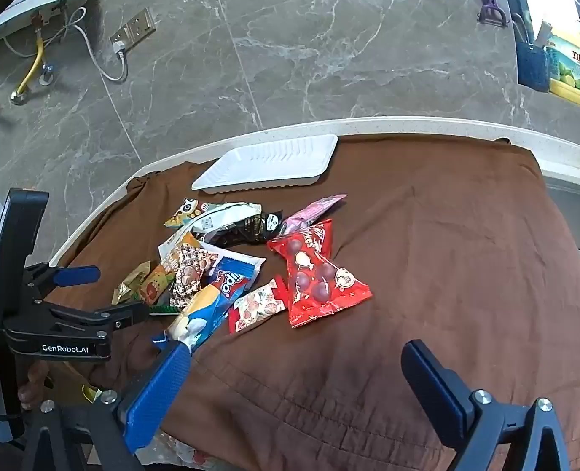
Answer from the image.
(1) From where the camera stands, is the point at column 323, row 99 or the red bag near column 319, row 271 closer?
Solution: the red bag near column 319, row 271
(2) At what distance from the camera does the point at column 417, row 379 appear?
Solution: 0.083m
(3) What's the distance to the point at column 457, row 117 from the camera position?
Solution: 0.441m
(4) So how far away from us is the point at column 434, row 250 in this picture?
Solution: 0.257m
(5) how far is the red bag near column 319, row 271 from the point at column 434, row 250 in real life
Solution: 0.138m
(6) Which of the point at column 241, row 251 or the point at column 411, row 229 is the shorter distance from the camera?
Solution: the point at column 411, row 229
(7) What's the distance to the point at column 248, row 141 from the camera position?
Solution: 0.603m
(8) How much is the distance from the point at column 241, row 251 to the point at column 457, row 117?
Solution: 0.525m
